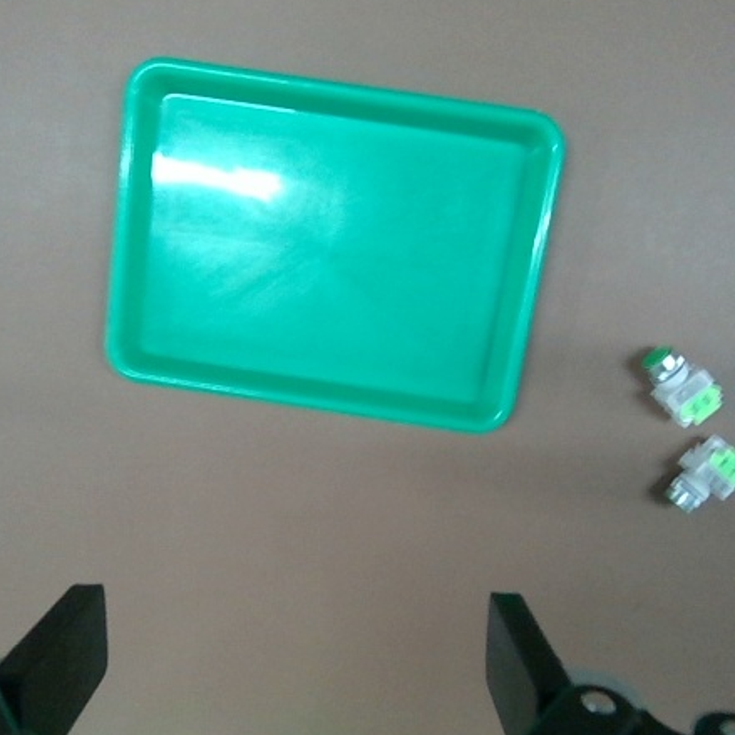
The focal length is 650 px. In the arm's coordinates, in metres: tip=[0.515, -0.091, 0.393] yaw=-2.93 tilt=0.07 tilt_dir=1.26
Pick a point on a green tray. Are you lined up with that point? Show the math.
Green tray: at (334, 243)
Going straight down, the gripper lands at: (343, 389)
Gap right in the image ≈ -0.005 m
Gap up in the image ≈ 0.120 m
Image right, in the arm's axes = (cos(yaw), sin(yaw)) = (cos(-2.93), sin(-2.93)) = (-0.978, -0.210)
Image up, in the arm's axes = (-sin(yaw), cos(yaw)) = (0.210, -0.978)
Move = gap right * image right + gap up * image up = -0.005 * (-0.978, -0.210) + 0.120 * (0.210, -0.978) = (0.030, -0.116) m
New position = tip + move = (0.515, -0.091) + (0.030, -0.116) = (0.545, -0.207) m
Distance to move = sqrt(0.030^2 + (-0.116)^2) = 0.120 m
Lined up (within 0.02 m)? 0.120 >= 0.02, so no
